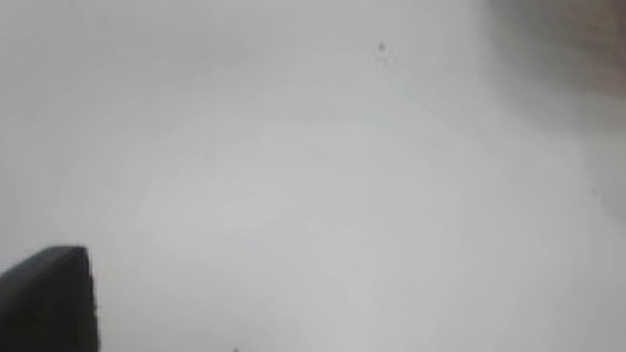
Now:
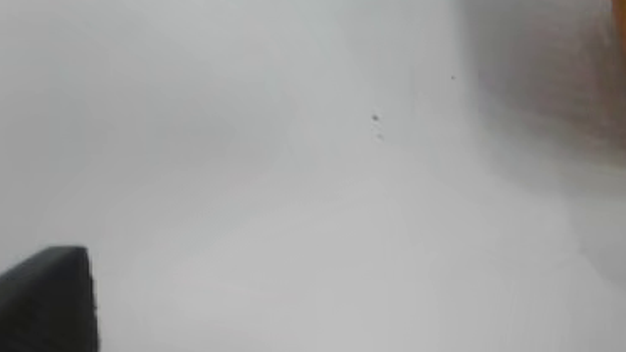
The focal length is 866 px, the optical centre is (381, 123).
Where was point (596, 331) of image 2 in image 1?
[605, 272]
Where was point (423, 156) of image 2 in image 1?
[429, 87]
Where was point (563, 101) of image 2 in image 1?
[577, 27]
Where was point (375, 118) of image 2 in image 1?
[379, 45]
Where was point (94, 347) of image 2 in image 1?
on the gripper
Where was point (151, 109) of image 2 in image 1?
[143, 34]
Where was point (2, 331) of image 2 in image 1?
on the gripper
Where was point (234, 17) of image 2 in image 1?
out of view
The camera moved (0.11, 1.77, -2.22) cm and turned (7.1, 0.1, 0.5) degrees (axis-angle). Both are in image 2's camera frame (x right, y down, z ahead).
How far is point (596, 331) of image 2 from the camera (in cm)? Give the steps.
In image 1: (605, 272)
Lens distortion: small
Corrected for the turn = (605, 272) rotated by (-7.1, -0.1, -0.5) degrees = (612, 383)
Shift in y = 383 - 331 = 52 px
Pixels from centre = 383 - 123 = 260 px
Depth = (focal length * move down - pixels from centre * move ahead) / shift = (866 * 1.77 - 260 * (-2.22)) / 52 = (1532.82 - (-577.2)) / 52 = 2110.02 / 52 = 40.6 cm
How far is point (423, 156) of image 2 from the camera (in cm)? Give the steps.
In image 1: (429, 87)
Lens distortion: small
Corrected for the turn = (429, 87) rotated by (-7.1, -0.1, -0.5) degrees = (428, 194)
Shift in y = 194 - 156 = 38 px
Pixels from centre = 194 - 123 = 71 px
Depth = (focal length * move down - pixels from centre * move ahead) / shift = (866 * 1.77 - 71 * (-2.22)) / 38 = (1532.82 - (-157.62)) / 38 = 1690.44 / 38 = 44.5 cm
